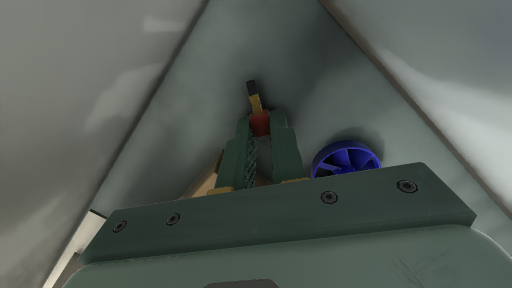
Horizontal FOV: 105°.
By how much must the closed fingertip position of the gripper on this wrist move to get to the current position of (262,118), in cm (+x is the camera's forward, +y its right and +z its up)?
(-1.6, -0.1, 0.2)

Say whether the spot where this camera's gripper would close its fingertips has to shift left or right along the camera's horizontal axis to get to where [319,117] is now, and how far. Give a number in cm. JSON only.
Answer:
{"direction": "right", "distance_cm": 4.3}

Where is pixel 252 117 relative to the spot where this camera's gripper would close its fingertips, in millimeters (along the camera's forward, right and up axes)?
(-15, -8, 3)

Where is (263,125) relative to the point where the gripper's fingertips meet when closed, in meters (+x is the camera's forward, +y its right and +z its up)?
(-0.014, 0.000, -0.002)

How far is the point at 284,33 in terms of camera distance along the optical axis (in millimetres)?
124

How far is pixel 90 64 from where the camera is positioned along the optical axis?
0.071m

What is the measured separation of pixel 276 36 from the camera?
12.5 cm

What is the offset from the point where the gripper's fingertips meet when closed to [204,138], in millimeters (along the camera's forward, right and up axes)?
(10, -47, -11)

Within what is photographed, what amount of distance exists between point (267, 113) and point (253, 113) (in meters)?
0.012

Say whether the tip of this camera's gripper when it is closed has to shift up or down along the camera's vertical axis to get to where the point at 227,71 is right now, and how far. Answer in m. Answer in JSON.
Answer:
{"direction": "up", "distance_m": 0.035}

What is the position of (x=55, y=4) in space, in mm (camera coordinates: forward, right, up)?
(47, -48, 33)

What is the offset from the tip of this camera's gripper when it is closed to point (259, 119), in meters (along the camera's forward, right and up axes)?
(-0.015, -0.003, 0.002)

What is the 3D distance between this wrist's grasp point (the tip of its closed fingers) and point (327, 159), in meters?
0.063

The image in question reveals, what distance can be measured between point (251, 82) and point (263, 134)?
0.120 feet

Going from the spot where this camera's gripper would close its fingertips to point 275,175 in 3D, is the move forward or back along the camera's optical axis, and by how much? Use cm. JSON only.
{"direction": "back", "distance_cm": 6.3}

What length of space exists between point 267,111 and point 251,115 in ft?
0.039

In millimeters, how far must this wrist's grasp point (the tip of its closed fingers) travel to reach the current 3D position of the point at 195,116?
53

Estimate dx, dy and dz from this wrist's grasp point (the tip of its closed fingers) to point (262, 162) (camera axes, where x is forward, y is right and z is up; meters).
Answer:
(0.018, 0.000, -0.031)

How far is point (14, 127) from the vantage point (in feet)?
0.198

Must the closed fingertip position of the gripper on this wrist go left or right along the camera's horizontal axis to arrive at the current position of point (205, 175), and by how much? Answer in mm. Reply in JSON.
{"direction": "left", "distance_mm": 44}
